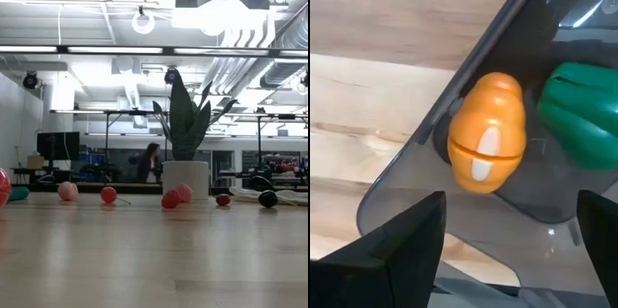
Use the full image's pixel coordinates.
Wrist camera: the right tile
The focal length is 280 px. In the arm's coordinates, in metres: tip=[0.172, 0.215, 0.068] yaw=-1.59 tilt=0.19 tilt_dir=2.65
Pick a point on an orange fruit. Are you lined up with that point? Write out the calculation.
Orange fruit: pixel (485, 132)
Where the gripper would land: (516, 148)
Offset right in the image: about -0.016 m
Offset up in the image: about 0.009 m
Image right, in the arm's axes = (cos(yaw), sin(yaw)) = (cos(-1.59), sin(-1.59)) = (-0.019, -1.000)
Image up, in the arm's axes = (-sin(yaw), cos(yaw)) = (1.000, -0.019)
Move = offset right * image right + offset up * image up = -0.016 * (-0.019, -1.000) + 0.009 * (1.000, -0.019) = (0.009, 0.016) m
New position = tip + move = (0.172, 0.215) + (0.009, 0.016) = (0.181, 0.231) m
Distance to move = sqrt(0.009^2 + 0.016^2) = 0.018 m
Lined up (within 0.02 m)? 0.018 < 0.02, so yes
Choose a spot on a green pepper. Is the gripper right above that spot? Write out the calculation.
Green pepper: pixel (596, 113)
Where the gripper would land: (516, 148)
Offset right in the image: about 0.035 m
Offset up in the image: about 0.024 m
Image right, in the arm's axes = (cos(yaw), sin(yaw)) = (cos(-1.59), sin(-1.59)) = (-0.019, -1.000)
Image up, in the arm's axes = (-sin(yaw), cos(yaw)) = (1.000, -0.019)
Move = offset right * image right + offset up * image up = 0.035 * (-0.019, -1.000) + 0.024 * (1.000, -0.019) = (0.023, -0.035) m
New position = tip + move = (0.172, 0.215) + (0.023, -0.035) = (0.195, 0.180) m
Distance to move = sqrt(0.023^2 + (-0.035)^2) = 0.042 m
Lined up (within 0.02 m)? 0.042 >= 0.02, so no
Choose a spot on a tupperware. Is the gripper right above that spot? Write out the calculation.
Tupperware: pixel (407, 175)
Where the gripper would land: (516, 148)
Offset right in the image: about -0.076 m
Offset up in the image: about -0.042 m
Image right, in the arm's axes = (cos(yaw), sin(yaw)) = (cos(-1.59), sin(-1.59)) = (-0.019, -1.000)
Image up, in the arm's axes = (-sin(yaw), cos(yaw)) = (1.000, -0.019)
Move = offset right * image right + offset up * image up = -0.076 * (-0.019, -1.000) + (-0.042) * (1.000, -0.019) = (-0.041, 0.077) m
New position = tip + move = (0.172, 0.215) + (-0.041, 0.077) = (0.131, 0.292) m
Distance to move = sqrt((-0.041)^2 + 0.077^2) = 0.087 m
Lined up (within 0.02 m)? 0.087 >= 0.02, so no
